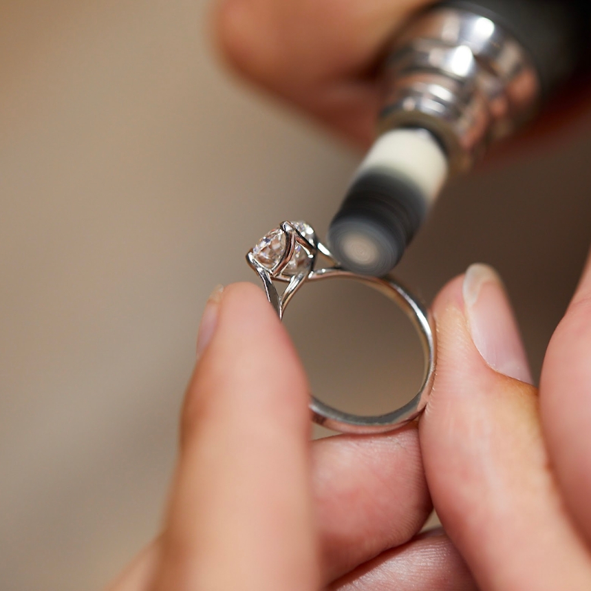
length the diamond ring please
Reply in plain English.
0.026 meters end to end.

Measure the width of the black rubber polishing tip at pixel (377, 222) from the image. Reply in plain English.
It's about 0.008 meters across.

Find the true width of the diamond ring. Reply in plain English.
About 0.016 meters, judging by the image.

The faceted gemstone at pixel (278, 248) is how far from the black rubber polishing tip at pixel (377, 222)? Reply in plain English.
I'd say 0.015 meters.

